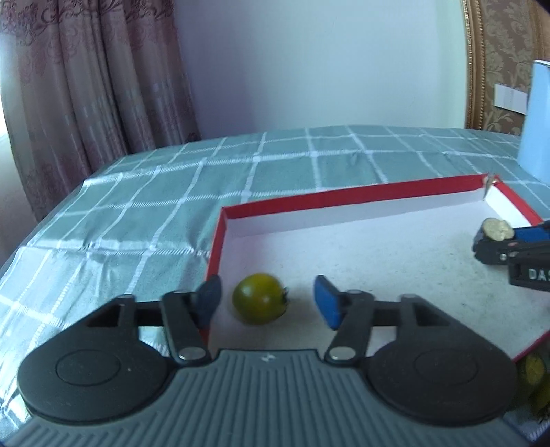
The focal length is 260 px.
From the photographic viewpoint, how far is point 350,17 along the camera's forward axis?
712 millimetres

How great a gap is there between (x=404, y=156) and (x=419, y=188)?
0.159 metres

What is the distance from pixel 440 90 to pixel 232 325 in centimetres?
107.3

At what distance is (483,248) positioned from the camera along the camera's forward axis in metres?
0.163

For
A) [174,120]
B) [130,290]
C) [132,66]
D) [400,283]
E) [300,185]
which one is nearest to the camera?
[400,283]

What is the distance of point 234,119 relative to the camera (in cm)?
113.0

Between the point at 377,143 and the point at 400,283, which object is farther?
the point at 377,143

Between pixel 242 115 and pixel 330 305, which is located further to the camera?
pixel 242 115

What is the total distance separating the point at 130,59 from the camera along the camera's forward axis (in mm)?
702

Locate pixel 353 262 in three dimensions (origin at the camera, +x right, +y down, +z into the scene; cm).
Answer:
(6.9, 3.5, 19.7)

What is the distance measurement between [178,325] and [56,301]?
231 millimetres

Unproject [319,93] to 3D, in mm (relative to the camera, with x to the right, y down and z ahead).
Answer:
(210, -511, 942)

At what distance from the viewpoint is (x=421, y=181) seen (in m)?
0.226

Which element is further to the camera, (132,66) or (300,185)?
(132,66)

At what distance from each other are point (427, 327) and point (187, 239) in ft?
0.752

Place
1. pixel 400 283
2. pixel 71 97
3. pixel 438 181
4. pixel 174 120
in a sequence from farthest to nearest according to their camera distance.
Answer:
pixel 174 120
pixel 71 97
pixel 438 181
pixel 400 283

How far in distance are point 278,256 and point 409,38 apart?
3.272ft

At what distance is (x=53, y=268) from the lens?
0.763ft

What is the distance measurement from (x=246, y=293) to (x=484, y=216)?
0.266 metres

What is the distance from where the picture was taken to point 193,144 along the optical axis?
1.749 ft

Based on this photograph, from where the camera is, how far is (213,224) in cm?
26.8

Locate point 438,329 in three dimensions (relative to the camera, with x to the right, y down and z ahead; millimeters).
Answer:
(53, 34, 61)

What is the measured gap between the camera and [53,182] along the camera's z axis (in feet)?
1.959
